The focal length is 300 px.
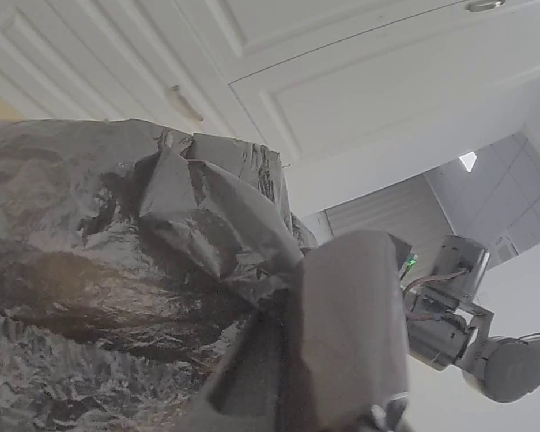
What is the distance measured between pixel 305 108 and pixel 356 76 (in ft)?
0.464

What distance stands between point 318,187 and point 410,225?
4229 mm

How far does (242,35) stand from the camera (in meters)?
0.465

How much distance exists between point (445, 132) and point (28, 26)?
7.003 feet

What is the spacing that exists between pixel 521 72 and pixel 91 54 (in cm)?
112.5

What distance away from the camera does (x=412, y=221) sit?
556.8cm

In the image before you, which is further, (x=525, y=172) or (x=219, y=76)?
(x=525, y=172)

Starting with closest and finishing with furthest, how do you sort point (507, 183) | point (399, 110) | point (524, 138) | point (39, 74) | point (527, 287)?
point (39, 74)
point (399, 110)
point (527, 287)
point (524, 138)
point (507, 183)

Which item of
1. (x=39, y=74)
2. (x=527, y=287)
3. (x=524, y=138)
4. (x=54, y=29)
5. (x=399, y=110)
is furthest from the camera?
(x=524, y=138)

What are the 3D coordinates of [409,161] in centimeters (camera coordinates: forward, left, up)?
(203.2, -102.7, 37.4)

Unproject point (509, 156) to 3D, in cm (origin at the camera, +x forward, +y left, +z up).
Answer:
(292.1, -291.0, 58.9)

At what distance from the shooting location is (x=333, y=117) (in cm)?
71.6

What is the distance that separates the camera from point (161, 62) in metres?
0.483

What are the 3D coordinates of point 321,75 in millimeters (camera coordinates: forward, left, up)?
(581, -109, 297)

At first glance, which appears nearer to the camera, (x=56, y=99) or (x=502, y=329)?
(x=56, y=99)

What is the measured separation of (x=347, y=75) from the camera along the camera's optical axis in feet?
1.945

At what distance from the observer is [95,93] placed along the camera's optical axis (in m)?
0.516

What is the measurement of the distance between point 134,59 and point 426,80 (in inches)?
26.79

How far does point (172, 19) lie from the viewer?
16.16 inches

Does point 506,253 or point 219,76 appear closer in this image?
point 219,76

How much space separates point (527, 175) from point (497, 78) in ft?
10.053

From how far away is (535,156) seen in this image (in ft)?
8.108

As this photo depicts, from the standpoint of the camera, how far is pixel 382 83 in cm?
63.1
